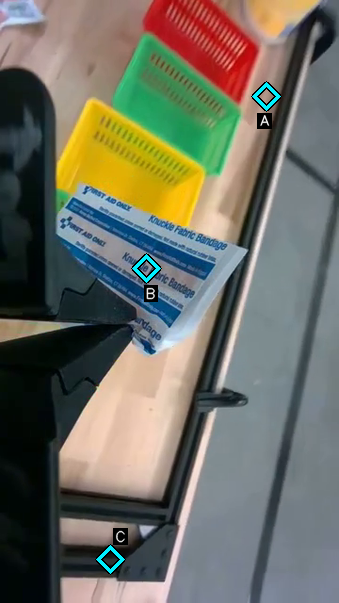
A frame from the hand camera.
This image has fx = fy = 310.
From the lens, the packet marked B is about 0.12 meters away.
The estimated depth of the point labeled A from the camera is 0.51 meters.
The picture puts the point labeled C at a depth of 0.35 meters.
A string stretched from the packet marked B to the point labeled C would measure 0.39 meters.
